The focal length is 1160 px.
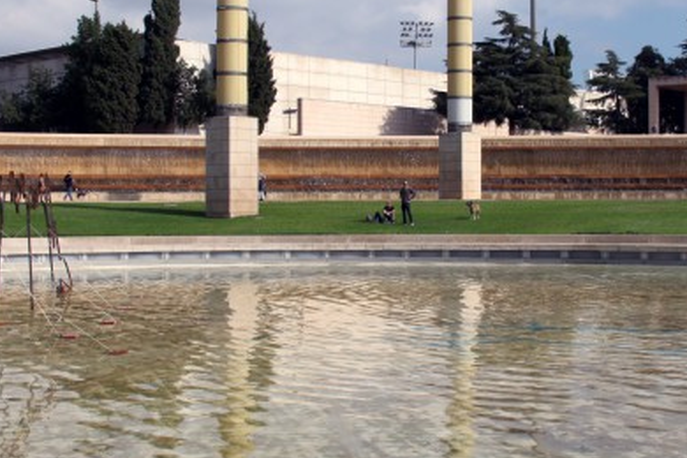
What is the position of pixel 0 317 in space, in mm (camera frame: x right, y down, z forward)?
(-4868, 1273, 17254)

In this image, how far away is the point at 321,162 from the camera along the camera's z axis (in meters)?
47.8

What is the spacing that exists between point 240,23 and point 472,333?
89.6ft

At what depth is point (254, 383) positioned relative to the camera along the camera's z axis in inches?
440

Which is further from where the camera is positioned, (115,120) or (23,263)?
(115,120)

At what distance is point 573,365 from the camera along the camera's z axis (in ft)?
39.2

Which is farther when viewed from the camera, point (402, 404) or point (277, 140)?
point (277, 140)

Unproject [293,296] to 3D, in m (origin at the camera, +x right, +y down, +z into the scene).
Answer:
(-0.85, 1.16, 20.17)

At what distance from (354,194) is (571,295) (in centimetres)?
2767

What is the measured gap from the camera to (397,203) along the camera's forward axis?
4272 centimetres

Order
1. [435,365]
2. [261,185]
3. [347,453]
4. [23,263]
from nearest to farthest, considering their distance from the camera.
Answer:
[347,453] → [435,365] → [23,263] → [261,185]

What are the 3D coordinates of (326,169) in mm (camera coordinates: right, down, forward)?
(-655, -2406, 47743)

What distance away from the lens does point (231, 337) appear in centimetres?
1464

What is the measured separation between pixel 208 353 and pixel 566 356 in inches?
157

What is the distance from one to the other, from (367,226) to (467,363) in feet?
78.9

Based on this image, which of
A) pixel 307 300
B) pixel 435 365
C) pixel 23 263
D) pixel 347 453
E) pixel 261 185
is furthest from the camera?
pixel 261 185

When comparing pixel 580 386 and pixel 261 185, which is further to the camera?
pixel 261 185

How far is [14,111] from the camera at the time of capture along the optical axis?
64588 millimetres

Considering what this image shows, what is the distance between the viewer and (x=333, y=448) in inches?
330

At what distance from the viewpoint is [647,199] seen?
4364 cm

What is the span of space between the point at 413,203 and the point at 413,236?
10543mm

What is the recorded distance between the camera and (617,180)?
147ft

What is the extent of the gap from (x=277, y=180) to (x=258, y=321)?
105ft
